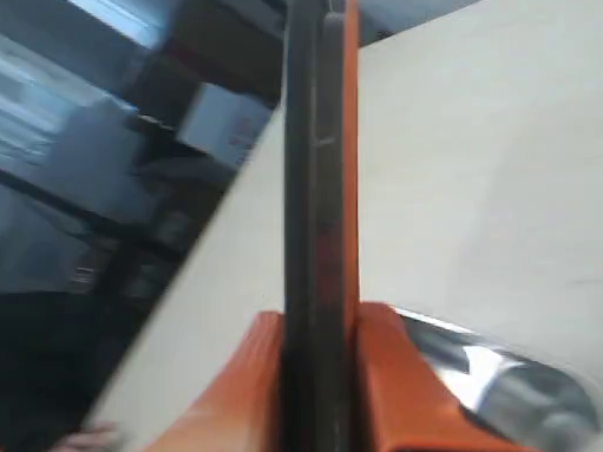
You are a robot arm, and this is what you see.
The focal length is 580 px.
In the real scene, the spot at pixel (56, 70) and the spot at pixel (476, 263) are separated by 2.257 metres, point to point.
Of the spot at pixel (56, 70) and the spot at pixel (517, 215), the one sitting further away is the spot at pixel (56, 70).
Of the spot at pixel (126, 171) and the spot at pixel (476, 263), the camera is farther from the spot at pixel (126, 171).
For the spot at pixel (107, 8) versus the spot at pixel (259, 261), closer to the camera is the spot at pixel (259, 261).
